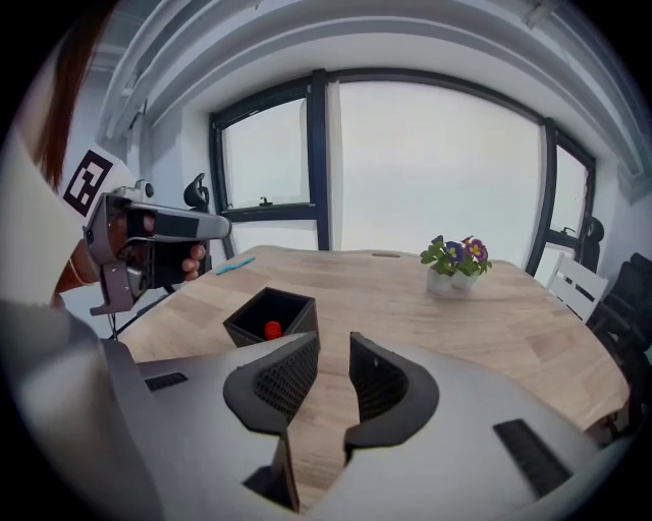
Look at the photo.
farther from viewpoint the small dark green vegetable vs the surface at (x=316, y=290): Not visible.
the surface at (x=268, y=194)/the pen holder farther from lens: surface at (x=268, y=194)
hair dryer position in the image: Hair dryer not found.
